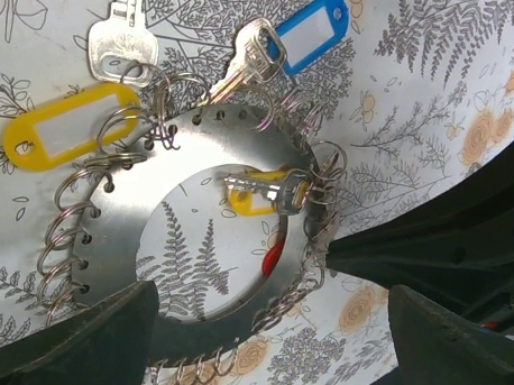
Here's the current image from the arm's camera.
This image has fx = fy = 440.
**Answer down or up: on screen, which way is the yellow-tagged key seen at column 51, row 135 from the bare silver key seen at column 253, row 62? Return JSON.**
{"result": "down"}

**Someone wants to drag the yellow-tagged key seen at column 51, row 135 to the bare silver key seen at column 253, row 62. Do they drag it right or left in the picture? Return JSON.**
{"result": "right"}

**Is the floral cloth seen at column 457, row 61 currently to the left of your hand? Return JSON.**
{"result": false}

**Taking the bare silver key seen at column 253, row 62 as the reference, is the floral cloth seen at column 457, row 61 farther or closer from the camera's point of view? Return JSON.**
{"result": "farther"}

